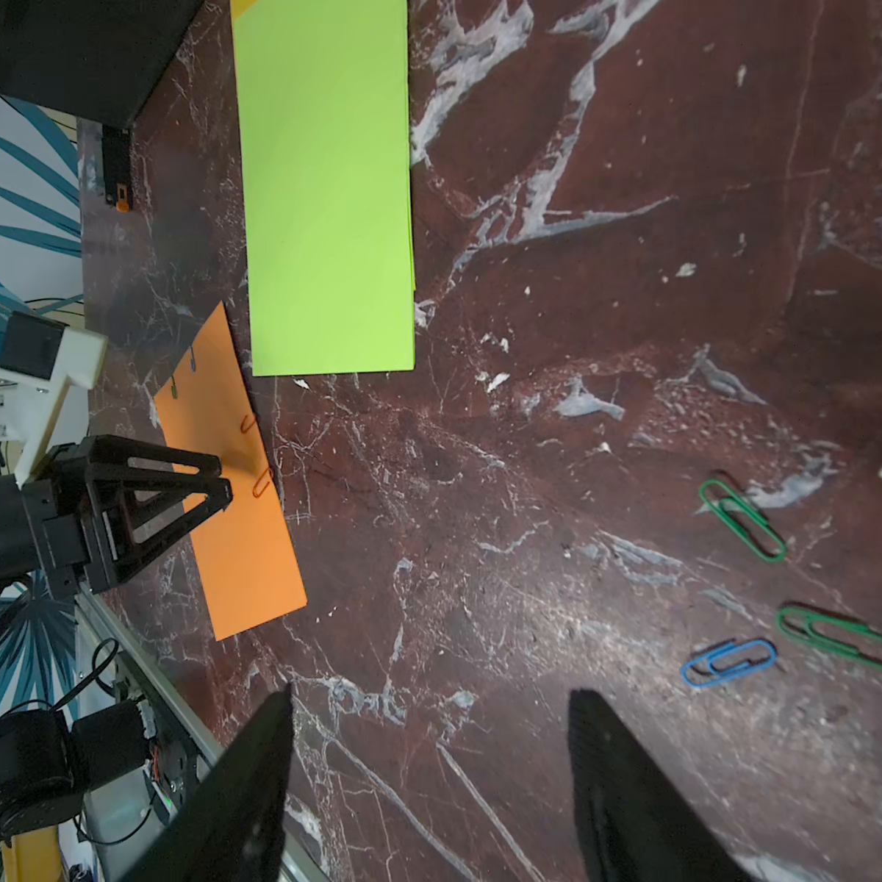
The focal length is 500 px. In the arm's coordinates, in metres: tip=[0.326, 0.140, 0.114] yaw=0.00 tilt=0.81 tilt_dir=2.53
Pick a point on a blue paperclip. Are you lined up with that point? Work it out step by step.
Blue paperclip: pixel (741, 669)
Where the gripper would land, going straight down: (627, 579)
Gap right in the picture ≈ 0.035 m
Gap up in the picture ≈ -0.019 m
Picture right, in the arm's axes = (cos(yaw), sin(yaw)) = (cos(0.00), sin(0.00)) = (1.000, 0.000)
Picture up, in the arm's axes = (-sin(yaw), cos(yaw)) = (0.000, 1.000)
Move = gap right × picture right + gap up × picture up = 0.035 × (1.000, 0.000) + (-0.019) × (0.000, 1.000) = (0.035, -0.019) m
Goal = tip + move = (0.326, 0.140) + (0.035, -0.019) = (0.361, 0.121) m
Length of the move = √(0.035² + (-0.019)²) = 0.040 m
Lined up (within 0.02 m)? 0.040 ≥ 0.02, so no
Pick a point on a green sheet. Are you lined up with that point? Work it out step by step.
Green sheet: pixel (320, 53)
Where the gripper would land, going straight down: (627, 579)
Gap right in the picture ≈ -0.162 m
Gap up in the picture ≈ 0.235 m
Picture right, in the arm's axes = (cos(yaw), sin(yaw)) = (cos(0.00), sin(0.00)) = (1.000, 0.000)
Picture up, in the arm's axes = (-sin(yaw), cos(yaw)) = (0.000, 1.000)
Move = gap right × picture right + gap up × picture up = -0.162 × (1.000, 0.000) + 0.235 × (0.000, 1.000) = (-0.162, 0.235) m
Goal = tip + move = (0.326, 0.140) + (-0.162, 0.235) = (0.164, 0.375) m
Length of the move = √((-0.162)² + 0.235²) = 0.285 m
Lined up (within 0.02 m)? 0.285 ≥ 0.02, so no
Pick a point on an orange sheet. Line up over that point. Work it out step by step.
Orange sheet: pixel (251, 580)
Where the gripper would land, going straight down: (627, 579)
Gap right in the picture ≈ -0.273 m
Gap up in the picture ≈ -0.059 m
Picture right, in the arm's axes = (cos(yaw), sin(yaw)) = (cos(0.00), sin(0.00)) = (1.000, 0.000)
Picture up, in the arm's axes = (-sin(yaw), cos(yaw)) = (0.000, 1.000)
Move = gap right × picture right + gap up × picture up = -0.273 × (1.000, 0.000) + (-0.059) × (0.000, 1.000) = (-0.273, -0.059) m
Goal = tip + move = (0.326, 0.140) + (-0.273, -0.059) = (0.053, 0.081) m
Length of the move = √((-0.273)² + (-0.059)²) = 0.279 m
Lined up already (within 0.02 m)? 0.279 ≥ 0.02, so no
